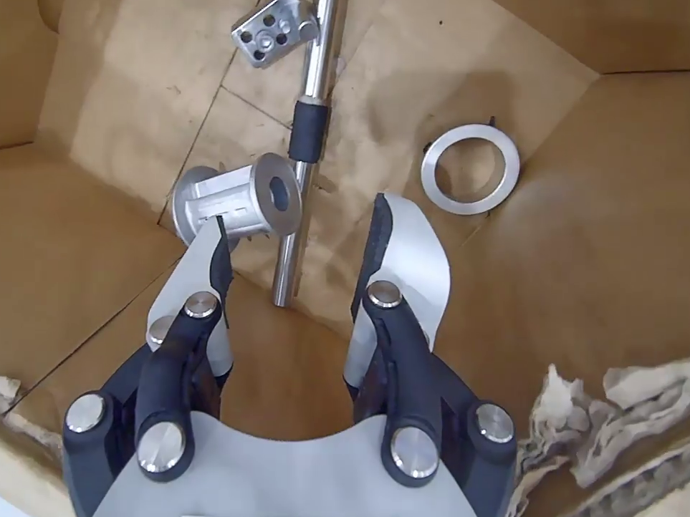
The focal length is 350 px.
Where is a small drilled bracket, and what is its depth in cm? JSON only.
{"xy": [281, 23], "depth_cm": 17.9}
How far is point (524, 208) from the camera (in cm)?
16.9
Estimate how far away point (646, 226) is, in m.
0.103
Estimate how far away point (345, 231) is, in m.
0.232
